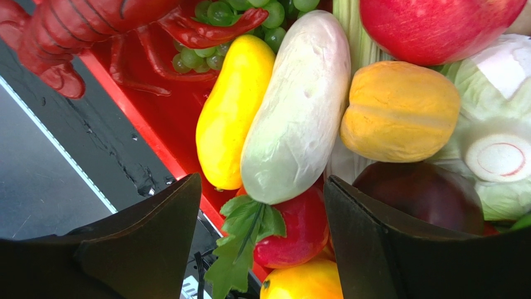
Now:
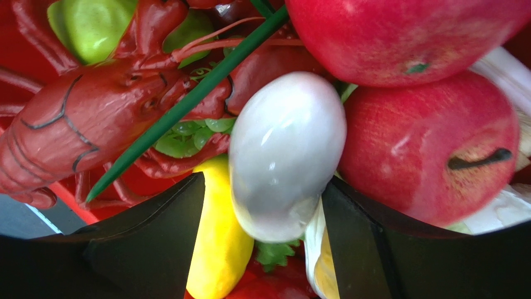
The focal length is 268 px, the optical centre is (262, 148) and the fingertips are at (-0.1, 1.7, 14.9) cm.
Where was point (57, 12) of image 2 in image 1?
out of view
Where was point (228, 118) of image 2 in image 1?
out of view
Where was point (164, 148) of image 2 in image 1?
[200, 17]
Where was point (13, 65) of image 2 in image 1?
out of view
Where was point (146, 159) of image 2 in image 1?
[183, 25]
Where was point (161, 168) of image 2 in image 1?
[196, 33]
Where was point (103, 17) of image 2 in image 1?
out of view
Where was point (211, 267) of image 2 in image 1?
[227, 142]
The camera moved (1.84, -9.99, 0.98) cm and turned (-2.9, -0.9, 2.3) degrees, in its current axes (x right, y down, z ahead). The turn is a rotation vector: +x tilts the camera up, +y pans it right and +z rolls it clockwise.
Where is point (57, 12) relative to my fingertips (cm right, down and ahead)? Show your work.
In image 1: out of view, so can't triangulate
Estimated depth ≈ 13.0 cm
Right of the camera ≈ -10.1 cm
Down from the camera ≈ -6.7 cm
From the fingertips = (right, down, depth) - fingertips = (-10.1, -6.7, 13.0) - (-0.1, 1.7, 14.9) = (-10.0, -8.4, -1.9) cm
Is that point where the fingertips would close? no
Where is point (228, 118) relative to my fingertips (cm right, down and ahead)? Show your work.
In image 1: out of view, so can't triangulate
Estimated depth ≈ 16.0 cm
Right of the camera = (x - centre x) × depth / focal length = (228 - 262) × 16.0 / 268 = -2.0 cm
Down from the camera = (y - centre y) × depth / focal length = (118 - 148) × 16.0 / 268 = -1.8 cm
From the fingertips = (right, down, depth) - fingertips = (-2.0, -1.8, 16.0) - (-0.1, 1.7, 14.9) = (-1.9, -3.5, 1.1) cm
Is that point where the fingertips would close? no
